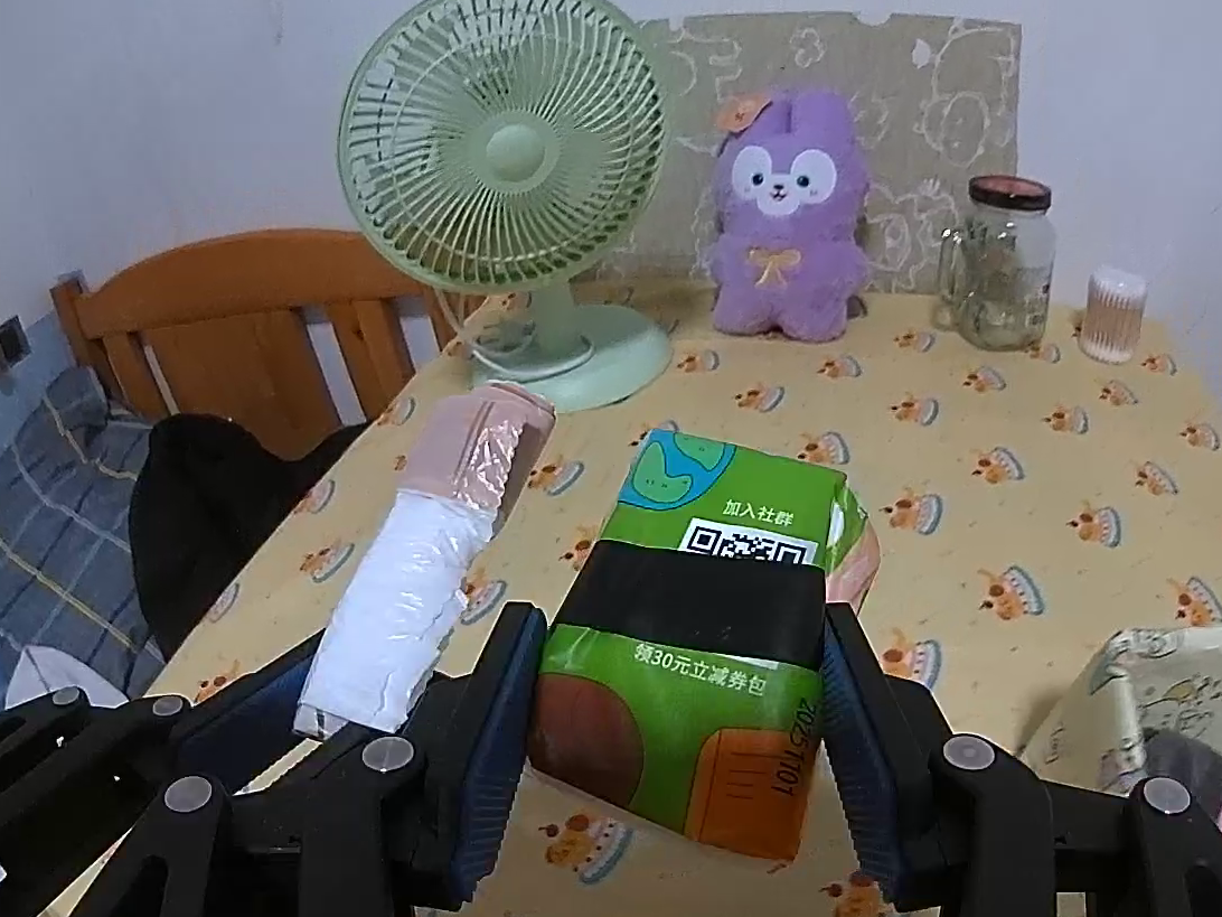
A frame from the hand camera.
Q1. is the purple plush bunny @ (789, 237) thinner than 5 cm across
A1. No

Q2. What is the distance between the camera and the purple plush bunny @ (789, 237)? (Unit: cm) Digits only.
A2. 55

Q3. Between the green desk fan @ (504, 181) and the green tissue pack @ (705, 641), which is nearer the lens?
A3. green tissue pack

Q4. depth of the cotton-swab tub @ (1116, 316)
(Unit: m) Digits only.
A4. 0.49

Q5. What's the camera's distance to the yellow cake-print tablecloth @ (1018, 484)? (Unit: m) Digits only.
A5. 0.40

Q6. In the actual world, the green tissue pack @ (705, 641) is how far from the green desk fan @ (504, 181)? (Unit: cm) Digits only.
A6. 35

